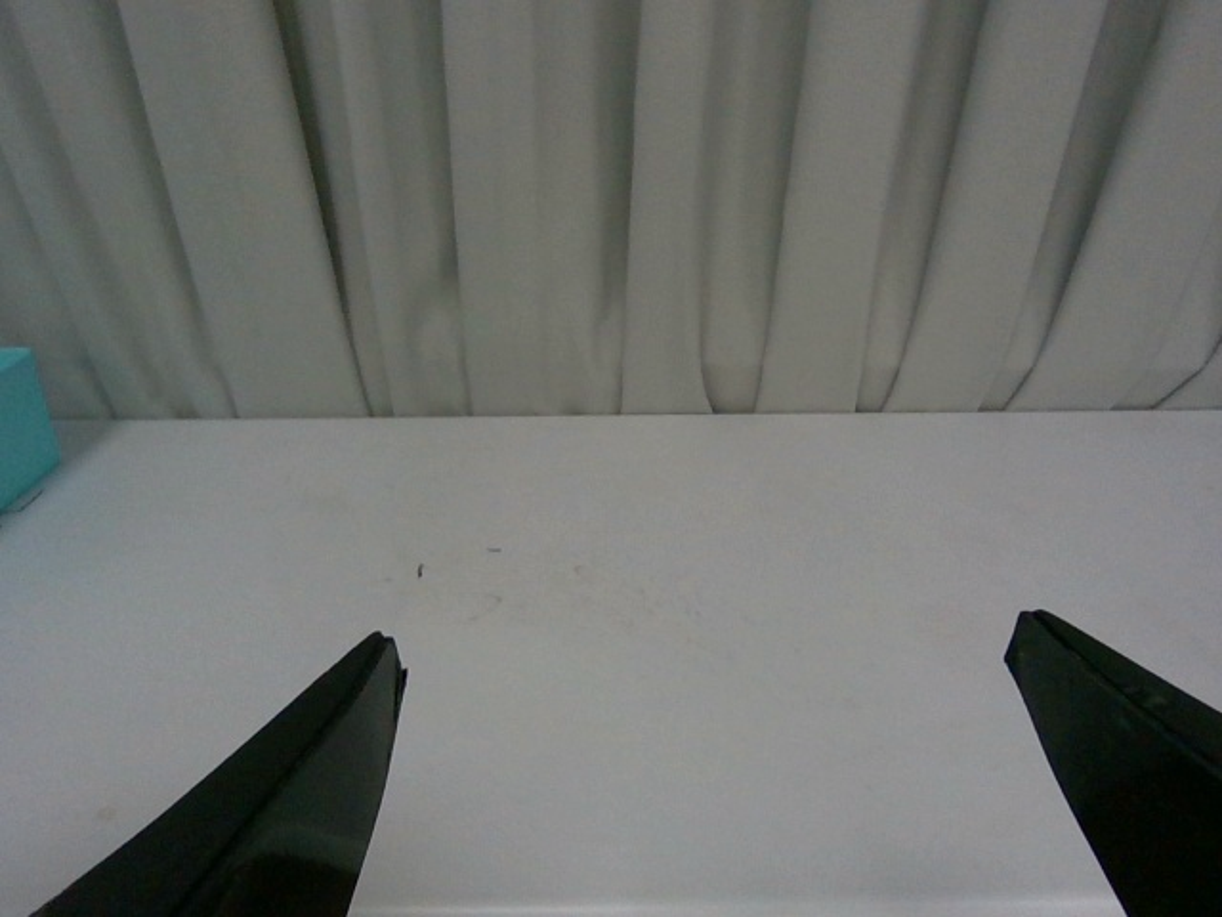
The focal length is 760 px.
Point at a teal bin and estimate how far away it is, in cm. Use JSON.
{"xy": [27, 438], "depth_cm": 59.1}
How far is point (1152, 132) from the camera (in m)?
0.544
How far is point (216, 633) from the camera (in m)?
0.480
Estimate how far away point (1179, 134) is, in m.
0.545
